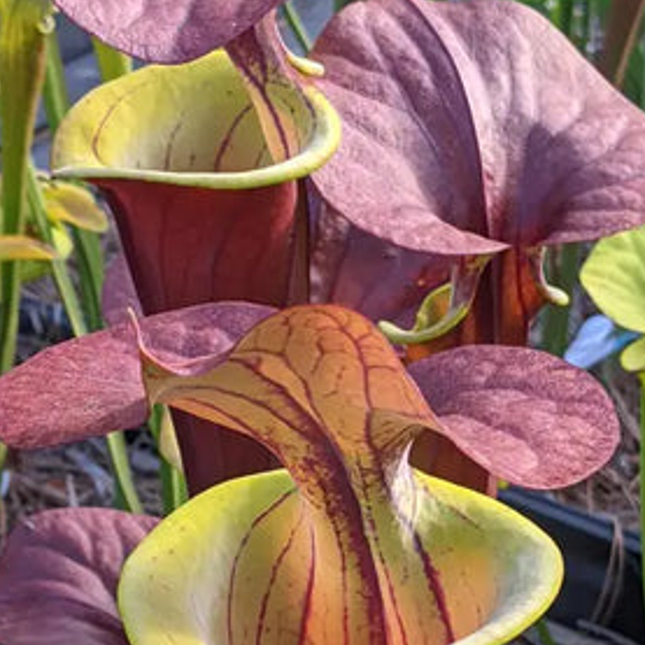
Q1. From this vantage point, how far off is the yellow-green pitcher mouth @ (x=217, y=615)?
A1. Looks like 19.1 in.

